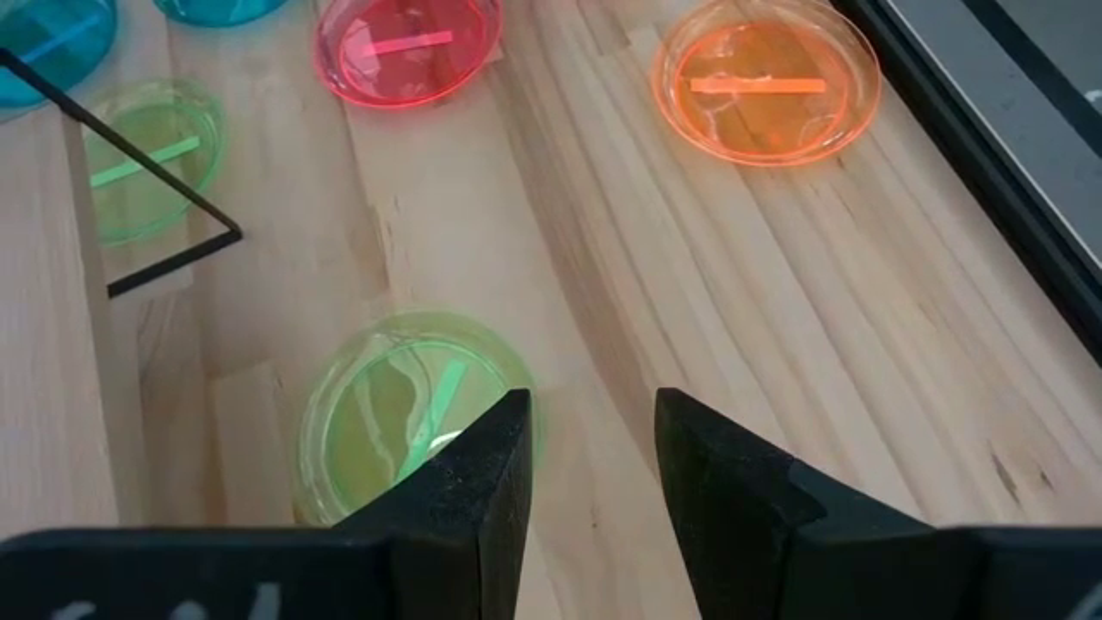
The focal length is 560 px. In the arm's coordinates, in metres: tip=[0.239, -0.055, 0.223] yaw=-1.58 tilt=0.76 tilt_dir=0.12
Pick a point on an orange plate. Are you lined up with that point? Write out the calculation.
Orange plate: at (767, 69)
Spot straight below the gripper: (612, 503)
Offset right in the picture ~ 0.129 m
Offset up in the picture ~ 0.308 m
Picture right, in the arm's axes = (cos(yaw), sin(yaw)) = (cos(-1.58), sin(-1.58)) = (-0.009, -1.000)
Picture up, in the arm's axes = (-sin(yaw), cos(yaw)) = (1.000, -0.009)
Move = offset right * picture right + offset up * picture up = 0.129 * (-0.009, -1.000) + 0.308 * (1.000, -0.009) = (0.307, -0.132) m
New position = tip + move = (0.239, -0.055) + (0.307, -0.132) = (0.546, -0.187) m
Distance to move = sqrt(0.307**2 + (-0.132)**2) = 0.334 m
Lined up (within 0.02 m)? 0.334 >= 0.02, so no
